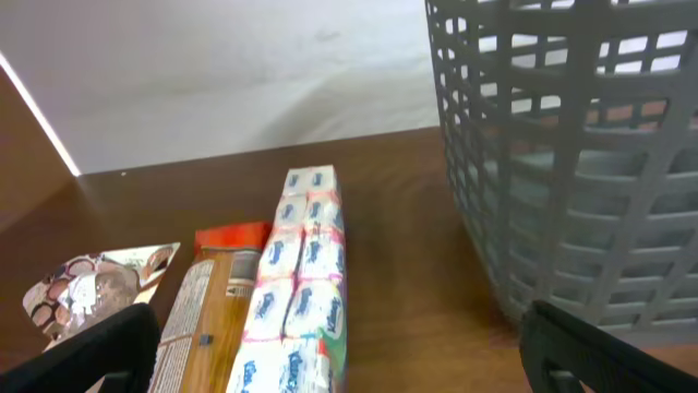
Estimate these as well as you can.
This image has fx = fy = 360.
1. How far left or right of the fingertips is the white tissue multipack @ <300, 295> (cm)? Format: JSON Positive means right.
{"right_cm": -3.4}
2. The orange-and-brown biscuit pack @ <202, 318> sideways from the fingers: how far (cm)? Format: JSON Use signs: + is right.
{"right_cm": -11.7}
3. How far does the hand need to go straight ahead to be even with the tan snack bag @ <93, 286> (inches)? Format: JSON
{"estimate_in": 6.8}
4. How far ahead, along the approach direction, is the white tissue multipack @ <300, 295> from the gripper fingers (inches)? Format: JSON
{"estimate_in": 4.6}
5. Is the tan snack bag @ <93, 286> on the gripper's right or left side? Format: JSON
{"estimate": "left"}
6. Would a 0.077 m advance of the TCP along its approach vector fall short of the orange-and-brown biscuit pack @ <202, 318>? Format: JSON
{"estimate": true}
